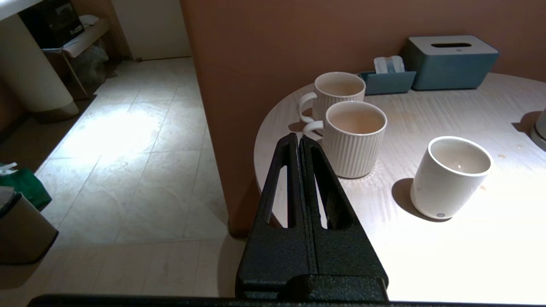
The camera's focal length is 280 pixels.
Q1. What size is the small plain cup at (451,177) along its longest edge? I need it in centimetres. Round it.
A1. 12 centimeters

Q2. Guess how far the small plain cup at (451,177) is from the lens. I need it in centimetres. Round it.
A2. 33 centimeters

